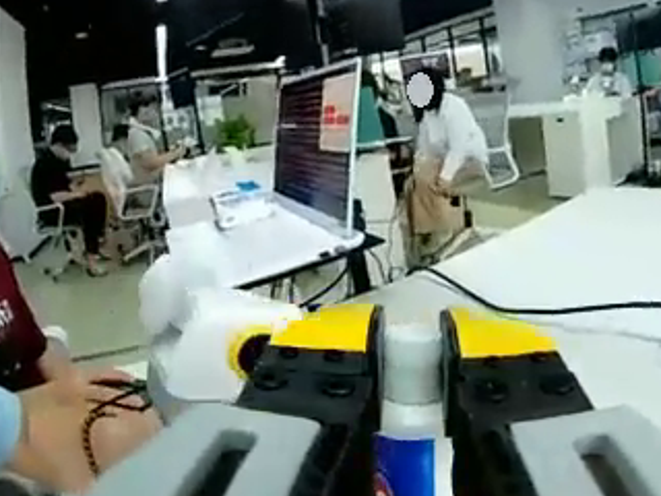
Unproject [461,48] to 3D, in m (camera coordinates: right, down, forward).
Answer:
(1.745, -2.646, 5.233)

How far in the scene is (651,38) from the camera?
260.1 centimetres

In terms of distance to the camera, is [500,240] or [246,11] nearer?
[246,11]

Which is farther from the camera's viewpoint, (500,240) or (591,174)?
(591,174)

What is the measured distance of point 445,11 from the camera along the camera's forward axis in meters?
5.07

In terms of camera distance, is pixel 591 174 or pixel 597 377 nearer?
pixel 597 377

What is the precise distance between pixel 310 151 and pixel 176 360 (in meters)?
0.58

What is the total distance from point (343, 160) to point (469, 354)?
547 millimetres

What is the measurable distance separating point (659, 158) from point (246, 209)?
161.76 inches

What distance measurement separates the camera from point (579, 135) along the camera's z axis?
2.89 meters

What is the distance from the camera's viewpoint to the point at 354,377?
3.27 inches

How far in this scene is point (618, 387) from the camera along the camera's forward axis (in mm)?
353

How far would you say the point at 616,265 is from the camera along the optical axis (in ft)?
1.91

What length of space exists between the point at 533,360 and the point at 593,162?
355.6 centimetres

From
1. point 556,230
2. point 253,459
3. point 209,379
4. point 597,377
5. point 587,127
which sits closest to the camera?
point 253,459

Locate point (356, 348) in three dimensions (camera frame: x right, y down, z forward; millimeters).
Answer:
(5, 22, 92)

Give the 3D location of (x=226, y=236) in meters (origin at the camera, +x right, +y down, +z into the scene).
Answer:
(-0.180, -0.013, 0.748)

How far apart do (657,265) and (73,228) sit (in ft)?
14.32

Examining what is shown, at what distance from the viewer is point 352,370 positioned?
84mm

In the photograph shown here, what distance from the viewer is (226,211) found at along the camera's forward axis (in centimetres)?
78.6

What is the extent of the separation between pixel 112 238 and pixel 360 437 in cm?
445.1

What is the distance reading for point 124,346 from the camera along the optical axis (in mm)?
2372

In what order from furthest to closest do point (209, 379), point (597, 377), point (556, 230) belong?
point (556, 230), point (597, 377), point (209, 379)
